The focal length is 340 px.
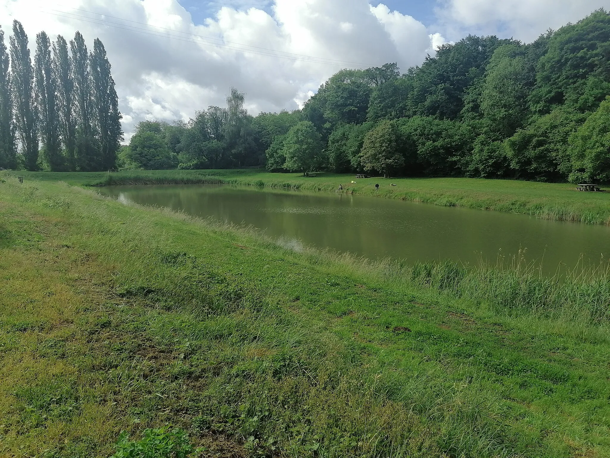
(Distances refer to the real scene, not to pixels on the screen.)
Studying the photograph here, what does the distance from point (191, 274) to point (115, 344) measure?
3790 mm

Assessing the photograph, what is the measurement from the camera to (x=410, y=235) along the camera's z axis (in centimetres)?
1747

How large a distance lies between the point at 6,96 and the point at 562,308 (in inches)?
2520

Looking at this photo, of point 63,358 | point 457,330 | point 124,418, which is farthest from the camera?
point 457,330

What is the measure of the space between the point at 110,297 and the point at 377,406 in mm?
4562

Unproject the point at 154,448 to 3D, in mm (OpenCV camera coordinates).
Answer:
(-1116, 1626, 2539)

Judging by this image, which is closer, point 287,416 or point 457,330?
point 287,416

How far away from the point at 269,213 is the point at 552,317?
61.9 feet

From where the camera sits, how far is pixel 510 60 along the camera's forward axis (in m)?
50.8

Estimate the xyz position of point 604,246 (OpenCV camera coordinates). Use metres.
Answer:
(13.54, 0.79, 15.48)

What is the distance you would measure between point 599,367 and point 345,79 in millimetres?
80833

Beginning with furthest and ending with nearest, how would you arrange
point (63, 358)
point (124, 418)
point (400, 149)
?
1. point (400, 149)
2. point (63, 358)
3. point (124, 418)

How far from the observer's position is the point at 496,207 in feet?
87.2

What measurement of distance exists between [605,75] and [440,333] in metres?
48.2

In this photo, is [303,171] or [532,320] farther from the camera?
[303,171]

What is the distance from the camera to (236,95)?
2603 inches

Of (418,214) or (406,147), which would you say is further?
(406,147)

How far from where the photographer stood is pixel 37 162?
50812 mm

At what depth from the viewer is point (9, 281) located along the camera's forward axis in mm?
5336

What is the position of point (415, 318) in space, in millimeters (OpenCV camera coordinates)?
(2272, 1833, 7016)

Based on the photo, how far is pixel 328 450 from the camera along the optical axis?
3021 millimetres

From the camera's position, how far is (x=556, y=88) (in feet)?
141

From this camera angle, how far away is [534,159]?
36875mm
